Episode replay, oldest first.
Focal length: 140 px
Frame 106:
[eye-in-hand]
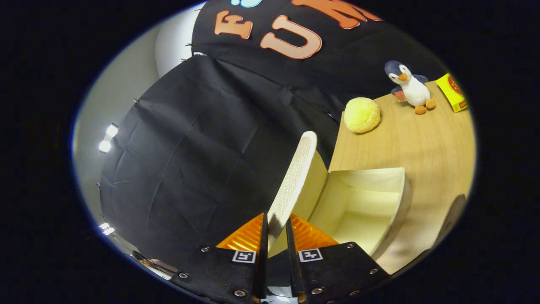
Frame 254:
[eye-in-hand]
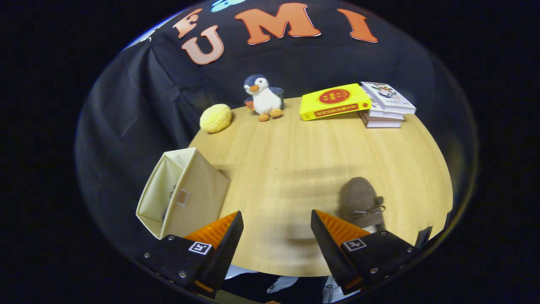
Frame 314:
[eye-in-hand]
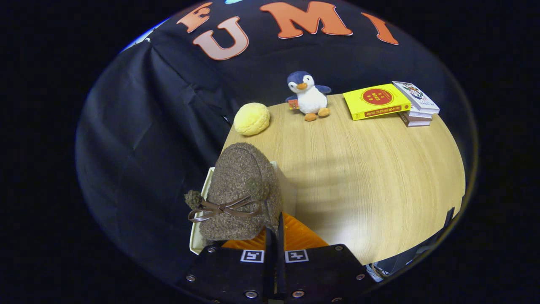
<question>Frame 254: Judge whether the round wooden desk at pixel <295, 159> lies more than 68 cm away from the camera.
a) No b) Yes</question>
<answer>a)</answer>
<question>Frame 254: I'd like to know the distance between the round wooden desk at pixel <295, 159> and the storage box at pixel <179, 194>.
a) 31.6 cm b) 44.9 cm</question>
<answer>a)</answer>
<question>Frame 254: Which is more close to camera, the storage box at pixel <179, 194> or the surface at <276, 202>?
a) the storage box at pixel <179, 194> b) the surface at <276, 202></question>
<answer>a)</answer>
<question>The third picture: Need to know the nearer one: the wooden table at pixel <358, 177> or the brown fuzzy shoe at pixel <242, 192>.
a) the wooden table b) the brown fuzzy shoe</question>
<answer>b)</answer>
